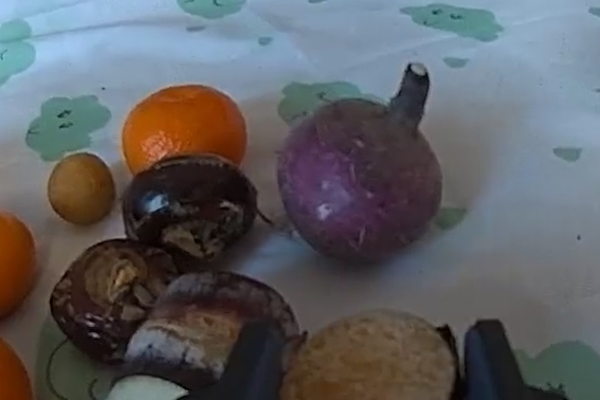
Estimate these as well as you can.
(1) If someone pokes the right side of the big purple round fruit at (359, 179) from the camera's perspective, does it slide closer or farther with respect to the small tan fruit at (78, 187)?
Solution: closer
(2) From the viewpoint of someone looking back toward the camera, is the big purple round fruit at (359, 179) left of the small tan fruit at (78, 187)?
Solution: yes
